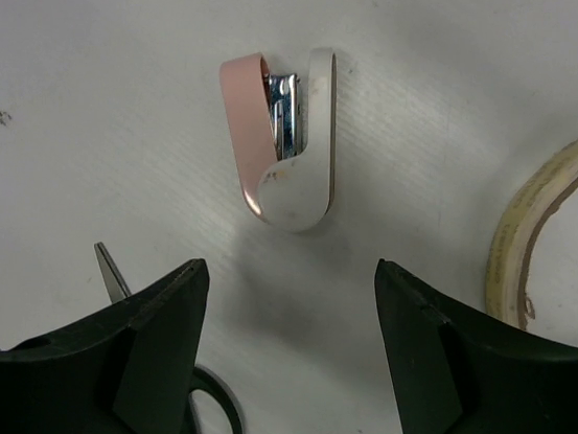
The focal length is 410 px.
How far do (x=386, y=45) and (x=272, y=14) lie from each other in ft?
0.154

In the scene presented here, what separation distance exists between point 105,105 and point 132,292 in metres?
0.084

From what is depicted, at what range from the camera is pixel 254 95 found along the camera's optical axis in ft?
0.482

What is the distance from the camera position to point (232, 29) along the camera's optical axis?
0.165 meters

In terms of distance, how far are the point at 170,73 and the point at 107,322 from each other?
0.117 meters

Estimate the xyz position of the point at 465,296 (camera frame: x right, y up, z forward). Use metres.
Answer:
(0.071, -0.032, 0.166)

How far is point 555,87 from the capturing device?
15.2 centimetres

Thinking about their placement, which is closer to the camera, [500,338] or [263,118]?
[500,338]

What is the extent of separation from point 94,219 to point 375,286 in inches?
4.97

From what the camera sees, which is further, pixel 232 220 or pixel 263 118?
pixel 232 220

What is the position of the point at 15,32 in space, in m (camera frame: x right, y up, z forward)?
(-0.121, 0.081, 0.179)

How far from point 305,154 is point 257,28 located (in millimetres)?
60

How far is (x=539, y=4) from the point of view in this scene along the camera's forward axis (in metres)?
0.149

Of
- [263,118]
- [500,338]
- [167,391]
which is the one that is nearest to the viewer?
[500,338]

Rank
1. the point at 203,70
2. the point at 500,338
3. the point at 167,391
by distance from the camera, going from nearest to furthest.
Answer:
1. the point at 500,338
2. the point at 167,391
3. the point at 203,70

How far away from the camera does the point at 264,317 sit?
17.9 centimetres

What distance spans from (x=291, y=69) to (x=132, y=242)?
0.102m

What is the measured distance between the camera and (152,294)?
0.354 feet

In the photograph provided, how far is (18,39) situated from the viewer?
0.587 ft

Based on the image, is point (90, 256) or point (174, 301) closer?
point (174, 301)

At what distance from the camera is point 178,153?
0.175 metres

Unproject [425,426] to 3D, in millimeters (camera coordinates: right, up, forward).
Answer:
(31, -47, 93)

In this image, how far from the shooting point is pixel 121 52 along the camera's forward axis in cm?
17.3
